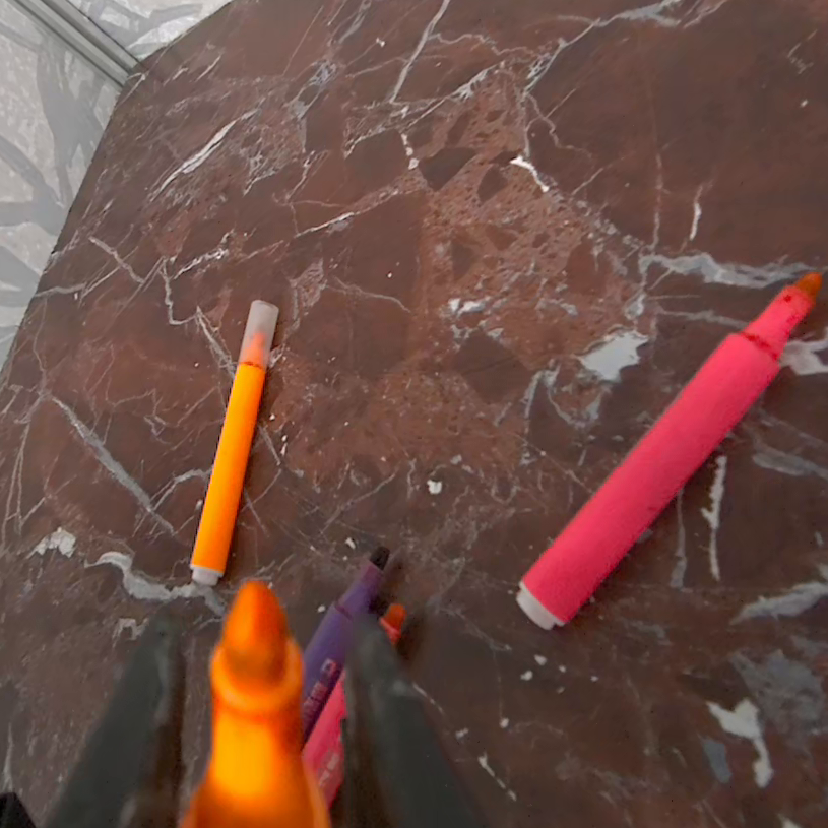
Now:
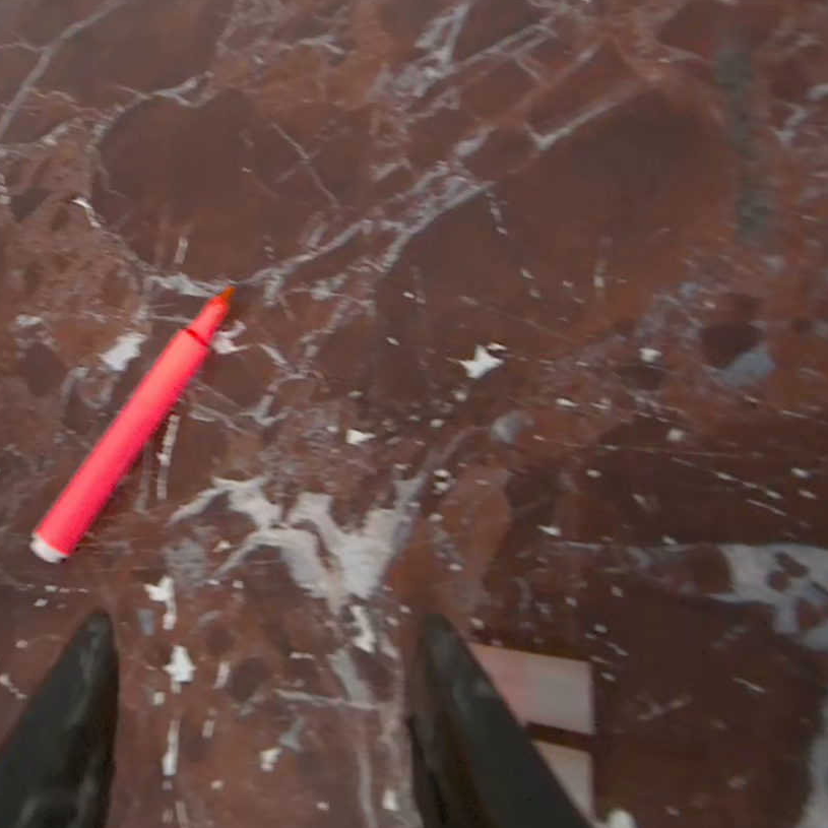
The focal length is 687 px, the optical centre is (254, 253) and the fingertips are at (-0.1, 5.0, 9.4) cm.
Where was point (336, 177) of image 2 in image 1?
out of view
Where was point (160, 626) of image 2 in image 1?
[745, 776]
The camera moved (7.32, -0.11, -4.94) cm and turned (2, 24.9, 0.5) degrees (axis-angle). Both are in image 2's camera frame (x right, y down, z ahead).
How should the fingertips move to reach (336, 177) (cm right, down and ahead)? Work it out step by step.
In image 1: out of view, so can't triangulate
Estimated depth ~ 30.9 cm
Right of the camera ~ 3.7 cm
Down from the camera ~ -3.2 cm
Offset = (right, down, depth) - fingertips = (3.7, -3.2, 30.9) - (-0.1, 5.0, 9.4) = (3.8, -8.2, 21.5) cm
Between the fingers? no
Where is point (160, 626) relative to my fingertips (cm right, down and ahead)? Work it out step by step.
In image 1: (745, 776)
Lens distortion: small
Corrected for the turn = (745, 776) rotated by (-2, -24.9, -0.5) degrees = (393, 715)
Shift in x = 393 - 160 = 233 px
Pixels from centre = 393 - 254 = 139 px
Depth = (focal length * move right - pixels from centre * move ahead) / shift = (687 * 7.32 - 139 * (-4.94)) / 233 = (5028.84 - (-686.66)) / 233 = 5715.5 / 233 = 24.5 cm
Right of the camera ~ -3.3 cm
Down from the camera ~ 12.5 cm
Offset = (right, down, depth) - fingertips = (-3.3, 12.5, 24.5) - (-0.1, 5.0, 9.4) = (-3.2, 7.5, 15.1) cm
Between the fingers? no
